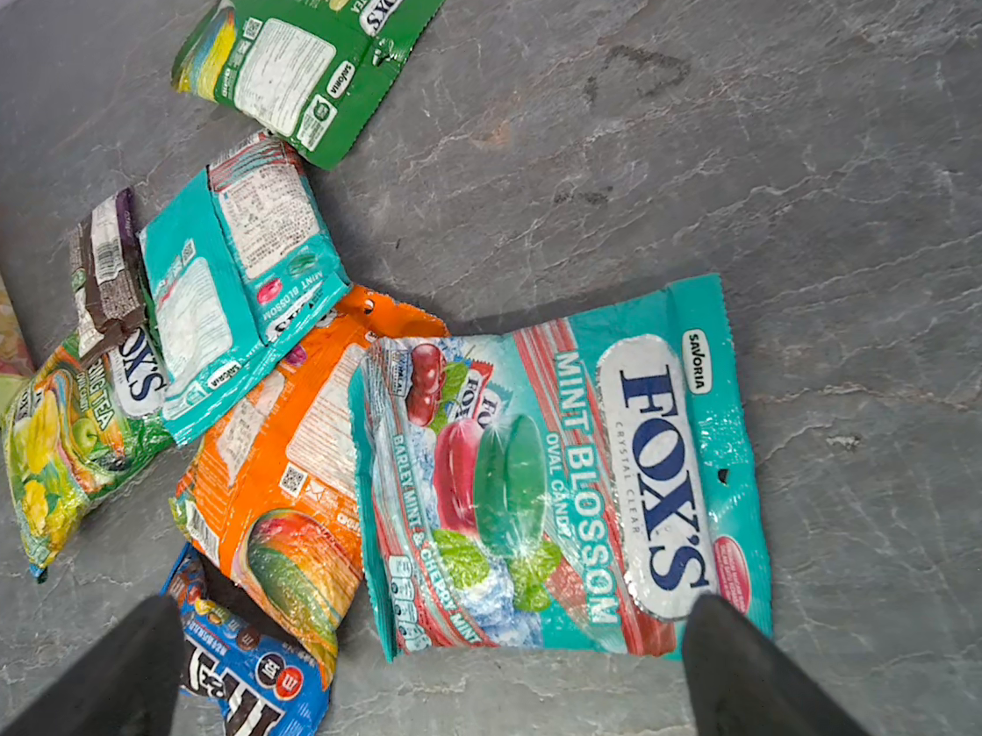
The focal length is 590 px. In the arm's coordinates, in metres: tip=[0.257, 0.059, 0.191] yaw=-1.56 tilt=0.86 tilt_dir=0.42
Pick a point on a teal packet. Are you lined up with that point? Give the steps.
Teal packet: pixel (559, 503)
Spot straight below the gripper: (592, 548)
Offset right in the image ≈ -0.011 m
Offset up in the image ≈ 0.015 m
Image right, in the arm's axes = (cos(yaw), sin(yaw)) = (cos(-1.56), sin(-1.56)) = (0.011, -1.000)
Image up, in the arm's axes = (-sin(yaw), cos(yaw)) = (1.000, 0.011)
Move = offset right × image right + offset up × image up = -0.011 × (0.011, -1.000) + 0.015 × (1.000, 0.011) = (0.015, 0.011) m
New position = tip + move = (0.257, 0.059) + (0.015, 0.011) = (0.272, 0.070) m
Distance to move = √(0.015² + 0.011²) = 0.019 m
Lined up (within 0.02 m)? 0.019 < 0.02, so yes
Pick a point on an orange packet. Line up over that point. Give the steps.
Orange packet: pixel (267, 492)
Spot straight below the gripper: (592, 548)
Offset right in the image ≈ -0.153 m
Offset up in the image ≈ 0.020 m
Image right, in the arm's axes = (cos(yaw), sin(yaw)) = (cos(-1.56), sin(-1.56)) = (0.011, -1.000)
Image up, in the arm's axes = (-sin(yaw), cos(yaw)) = (1.000, 0.011)
Move = offset right × image right + offset up × image up = -0.153 × (0.011, -1.000) + 0.020 × (1.000, 0.011) = (0.018, 0.153) m
New position = tip + move = (0.257, 0.059) + (0.018, 0.153) = (0.275, 0.212) m
Distance to move = √(0.018² + 0.153²) = 0.154 m
Lined up before moving (within 0.02 m)? 0.154 ≥ 0.02, so no
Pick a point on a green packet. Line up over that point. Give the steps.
Green packet: pixel (296, 50)
Spot straight below the gripper: (592, 548)
Offset right in the image ≈ -0.151 m
Offset up in the image ≈ 0.257 m
Image right, in the arm's axes = (cos(yaw), sin(yaw)) = (cos(-1.56), sin(-1.56)) = (0.011, -1.000)
Image up, in the arm's axes = (-sin(yaw), cos(yaw)) = (1.000, 0.011)
Move = offset right × image right + offset up × image up = -0.151 × (0.011, -1.000) + 0.257 × (1.000, 0.011) = (0.255, 0.154) m
New position = tip + move = (0.257, 0.059) + (0.255, 0.154) = (0.512, 0.213) m
Distance to move = √(0.255² + 0.154²) = 0.298 m
Lined up before moving (within 0.02 m)? 0.298 ≥ 0.02, so no
